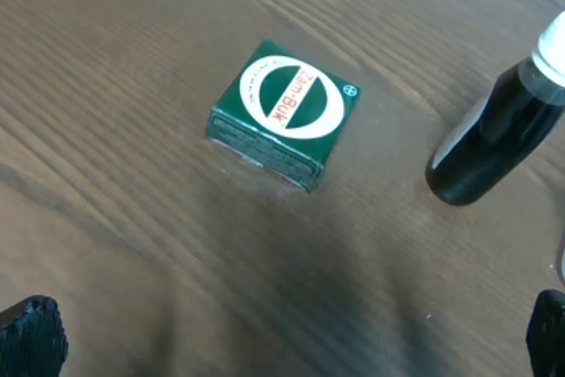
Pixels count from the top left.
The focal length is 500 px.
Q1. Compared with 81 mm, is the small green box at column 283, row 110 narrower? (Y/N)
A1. Y

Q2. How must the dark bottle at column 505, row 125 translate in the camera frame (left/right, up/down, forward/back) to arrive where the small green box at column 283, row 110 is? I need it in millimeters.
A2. left: 105 mm / up: 8 mm / forward: 17 mm

